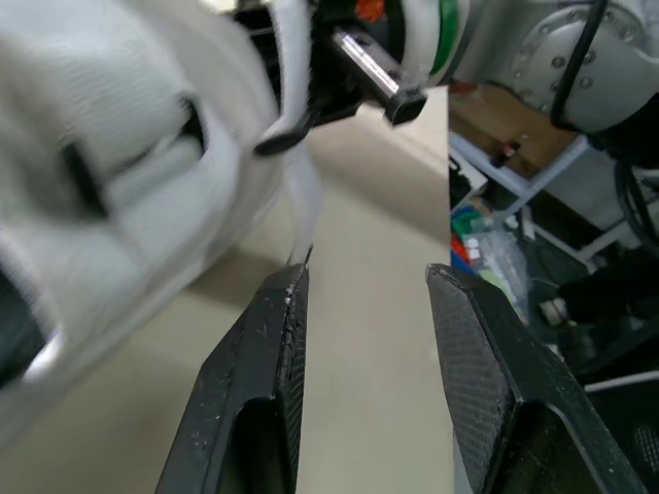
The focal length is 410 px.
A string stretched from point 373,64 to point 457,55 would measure 8 centimetres.
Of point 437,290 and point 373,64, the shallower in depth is point 437,290.
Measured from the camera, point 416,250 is 25 centimetres away.
